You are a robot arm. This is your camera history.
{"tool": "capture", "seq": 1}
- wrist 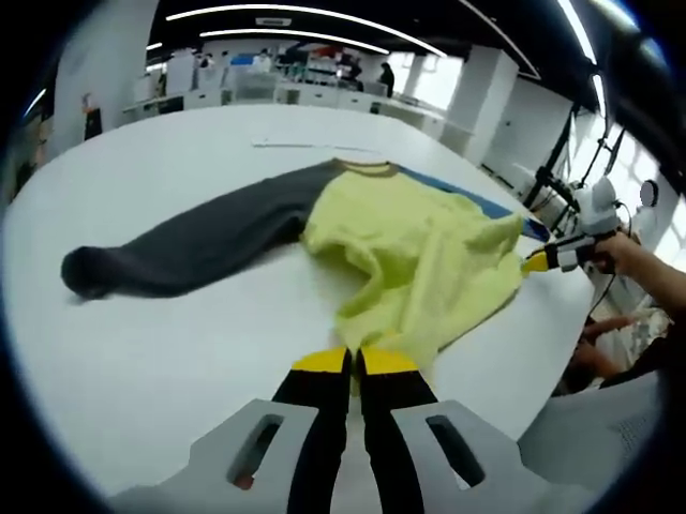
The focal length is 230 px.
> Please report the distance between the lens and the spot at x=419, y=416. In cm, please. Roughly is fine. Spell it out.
Six centimetres.
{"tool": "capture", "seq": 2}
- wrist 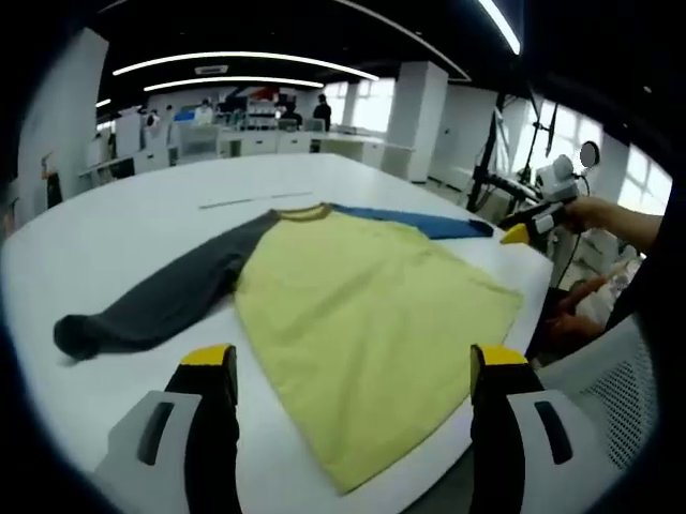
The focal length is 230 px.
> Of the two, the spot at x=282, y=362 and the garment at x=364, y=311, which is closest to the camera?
The spot at x=282, y=362.
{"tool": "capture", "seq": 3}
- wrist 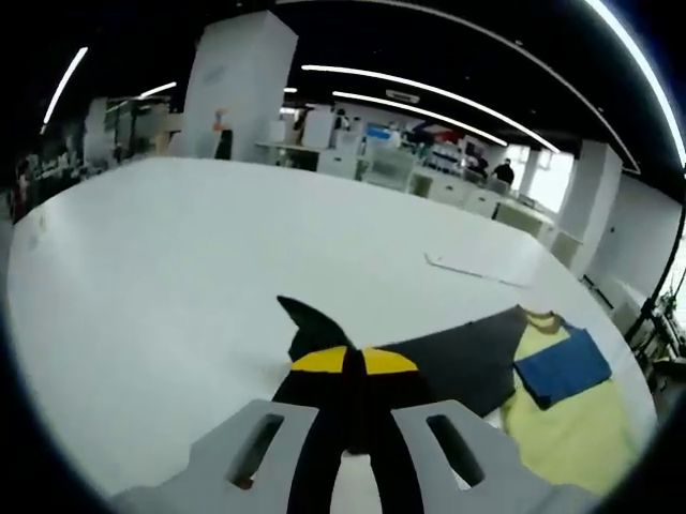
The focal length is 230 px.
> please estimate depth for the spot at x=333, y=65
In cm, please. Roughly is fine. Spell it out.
Three hundred eighty-two centimetres.
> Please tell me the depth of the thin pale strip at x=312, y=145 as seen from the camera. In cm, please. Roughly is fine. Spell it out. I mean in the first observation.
Forty-six centimetres.
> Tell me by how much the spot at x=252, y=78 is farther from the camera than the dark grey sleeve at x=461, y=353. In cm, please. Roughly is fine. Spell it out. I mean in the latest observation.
One hundred seventy-eight centimetres.
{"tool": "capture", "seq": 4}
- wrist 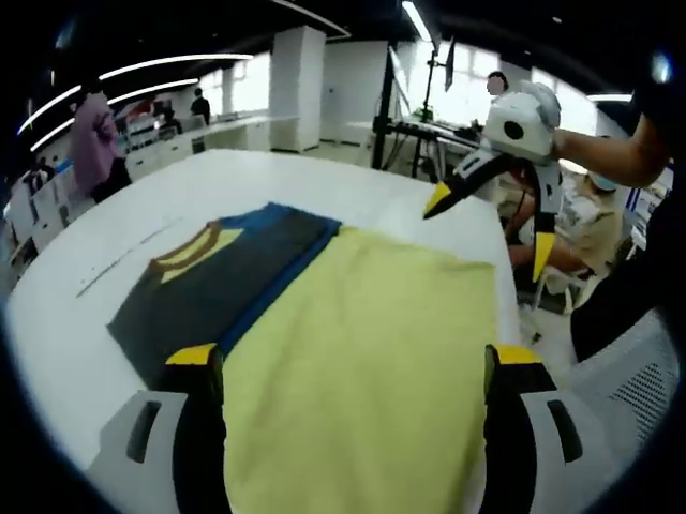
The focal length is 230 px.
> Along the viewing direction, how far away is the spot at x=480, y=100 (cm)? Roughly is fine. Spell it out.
Three hundred fifteen centimetres.
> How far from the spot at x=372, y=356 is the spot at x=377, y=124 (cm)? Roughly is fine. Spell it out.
Seventy-six centimetres.
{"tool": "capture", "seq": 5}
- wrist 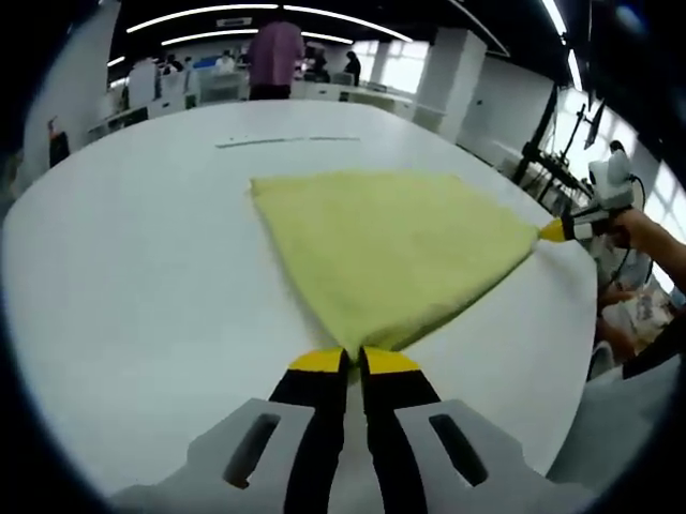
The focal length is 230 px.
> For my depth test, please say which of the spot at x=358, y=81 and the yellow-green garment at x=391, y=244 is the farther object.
The spot at x=358, y=81.
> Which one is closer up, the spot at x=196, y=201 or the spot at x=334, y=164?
The spot at x=196, y=201.
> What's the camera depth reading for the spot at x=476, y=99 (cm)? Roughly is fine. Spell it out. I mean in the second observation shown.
Three hundred forty-one centimetres.
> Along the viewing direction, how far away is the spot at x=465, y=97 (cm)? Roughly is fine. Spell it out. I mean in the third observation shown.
Three hundred ninety-eight centimetres.
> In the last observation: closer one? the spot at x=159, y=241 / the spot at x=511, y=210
The spot at x=159, y=241.
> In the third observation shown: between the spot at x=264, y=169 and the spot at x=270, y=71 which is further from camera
The spot at x=270, y=71.
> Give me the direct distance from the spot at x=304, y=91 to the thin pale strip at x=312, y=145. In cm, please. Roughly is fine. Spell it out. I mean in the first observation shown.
Two hundred two centimetres.
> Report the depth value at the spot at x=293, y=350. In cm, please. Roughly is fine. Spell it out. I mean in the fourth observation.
Eighteen centimetres.
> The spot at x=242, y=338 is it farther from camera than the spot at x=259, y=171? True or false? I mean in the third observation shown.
False.
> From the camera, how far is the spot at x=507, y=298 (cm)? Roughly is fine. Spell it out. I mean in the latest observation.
Nineteen centimetres.
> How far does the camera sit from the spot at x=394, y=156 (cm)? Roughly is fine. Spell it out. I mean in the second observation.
Three hundred eighty-eight centimetres.
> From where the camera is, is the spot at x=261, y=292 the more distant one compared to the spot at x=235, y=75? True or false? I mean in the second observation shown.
False.
